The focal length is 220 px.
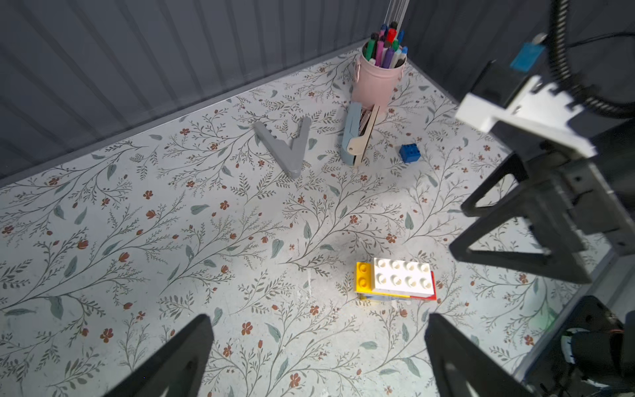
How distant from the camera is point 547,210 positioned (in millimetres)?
142

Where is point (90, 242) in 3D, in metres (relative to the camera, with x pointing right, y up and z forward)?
(-0.380, -0.070, 0.373)

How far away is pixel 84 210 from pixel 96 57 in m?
0.249

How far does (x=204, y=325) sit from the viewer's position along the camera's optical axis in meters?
0.089

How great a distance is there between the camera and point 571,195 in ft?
0.484

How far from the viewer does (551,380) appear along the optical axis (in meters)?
0.327

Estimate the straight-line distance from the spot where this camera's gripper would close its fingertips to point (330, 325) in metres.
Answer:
0.285

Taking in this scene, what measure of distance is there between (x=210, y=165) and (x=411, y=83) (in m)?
0.543

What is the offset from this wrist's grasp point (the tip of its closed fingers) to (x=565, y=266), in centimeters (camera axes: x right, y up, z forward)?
(16.3, 0.8, 5.1)

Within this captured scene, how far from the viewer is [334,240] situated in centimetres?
40.4

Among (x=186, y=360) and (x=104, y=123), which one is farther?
(x=104, y=123)

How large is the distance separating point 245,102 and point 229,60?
8.8cm

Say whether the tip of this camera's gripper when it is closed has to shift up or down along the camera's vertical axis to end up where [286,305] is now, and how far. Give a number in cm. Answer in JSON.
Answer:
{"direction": "down", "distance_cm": 10.9}

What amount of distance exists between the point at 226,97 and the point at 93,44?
22.6cm

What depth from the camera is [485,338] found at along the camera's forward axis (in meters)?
0.352

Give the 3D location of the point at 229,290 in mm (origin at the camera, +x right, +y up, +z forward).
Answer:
(-140, -138, 357)

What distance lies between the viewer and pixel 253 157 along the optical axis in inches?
18.40

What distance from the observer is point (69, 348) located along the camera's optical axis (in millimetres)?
311

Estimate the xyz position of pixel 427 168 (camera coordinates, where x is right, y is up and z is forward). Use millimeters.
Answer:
(239, 61, 485)

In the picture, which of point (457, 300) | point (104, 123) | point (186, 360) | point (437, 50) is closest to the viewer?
point (186, 360)

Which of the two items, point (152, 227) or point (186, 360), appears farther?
point (152, 227)

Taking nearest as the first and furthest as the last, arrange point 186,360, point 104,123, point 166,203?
point 186,360 < point 166,203 < point 104,123

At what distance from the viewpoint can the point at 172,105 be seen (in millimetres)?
510

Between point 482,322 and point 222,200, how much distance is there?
1.603 ft

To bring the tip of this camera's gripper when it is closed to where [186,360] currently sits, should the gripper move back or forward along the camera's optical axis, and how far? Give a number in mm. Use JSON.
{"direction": "back", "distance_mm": 17}

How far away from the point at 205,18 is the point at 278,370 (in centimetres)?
58.5
